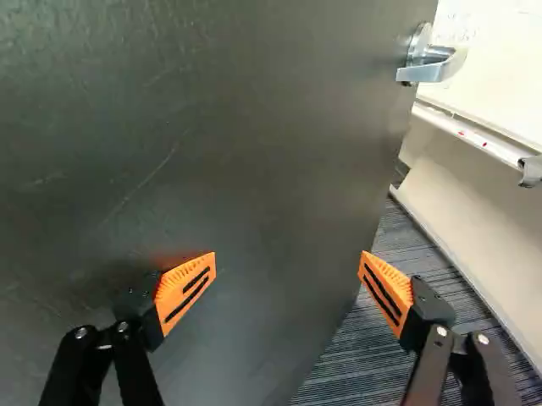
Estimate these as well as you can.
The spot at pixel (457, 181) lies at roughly 1.033 meters from the camera.
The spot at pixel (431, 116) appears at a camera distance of 0.928 meters.
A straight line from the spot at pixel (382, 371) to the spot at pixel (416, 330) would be 0.965 meters long.
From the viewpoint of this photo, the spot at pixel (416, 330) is 0.108 meters away.
